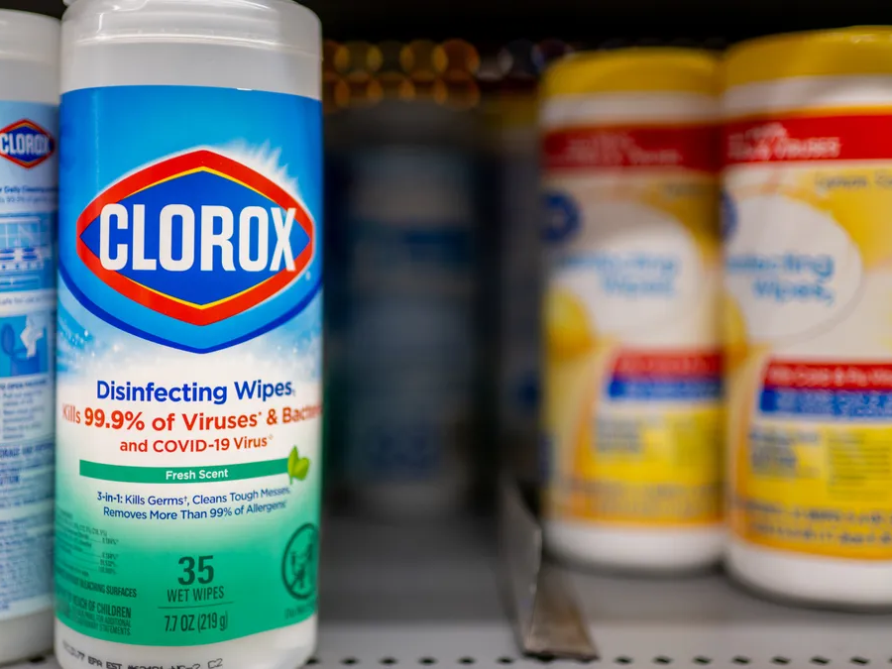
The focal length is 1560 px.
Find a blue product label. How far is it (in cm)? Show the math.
Position in the image: (188, 363)
Edge pixels: (183, 644), (193, 87)
Apparent span = sqrt((193 - 183)^2 + (644 - 87)^2) = 557 px
Real span ≈ 16.8 cm
Distance from the camera = focal length * real span / apparent span = 1560 * 16.8 / 557 = 47.1 cm
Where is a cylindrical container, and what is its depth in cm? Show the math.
Position in the image: (840, 318)
Edge pixels: (836, 33), (845, 604)
Apparent span = sqrt((845 - 836)^2 + (604 - 33)^2) = 571 px
Real span ≈ 20.3 cm
Distance from the camera = focal length * real span / apparent span = 1560 * 20.3 / 571 = 55.5 cm
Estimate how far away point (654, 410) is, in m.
0.601
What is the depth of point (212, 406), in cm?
46.8
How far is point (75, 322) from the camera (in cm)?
47.4
